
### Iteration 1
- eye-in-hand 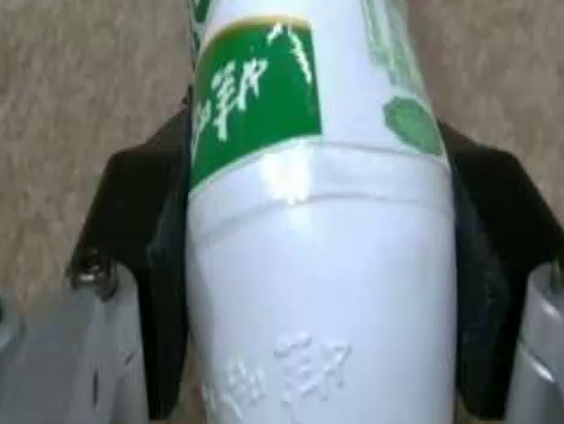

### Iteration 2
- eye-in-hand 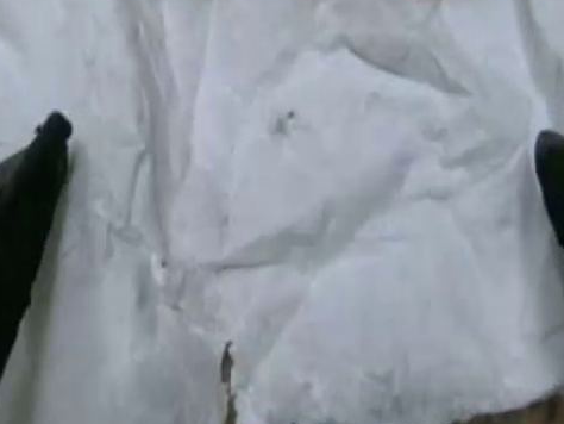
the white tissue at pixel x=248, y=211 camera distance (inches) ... 5.0
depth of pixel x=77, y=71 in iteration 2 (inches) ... 5.4
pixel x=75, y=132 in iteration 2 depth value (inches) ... 5.2
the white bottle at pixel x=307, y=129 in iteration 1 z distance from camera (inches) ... 3.7
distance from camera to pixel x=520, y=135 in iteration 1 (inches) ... 6.5
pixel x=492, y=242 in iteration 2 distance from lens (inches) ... 5.0
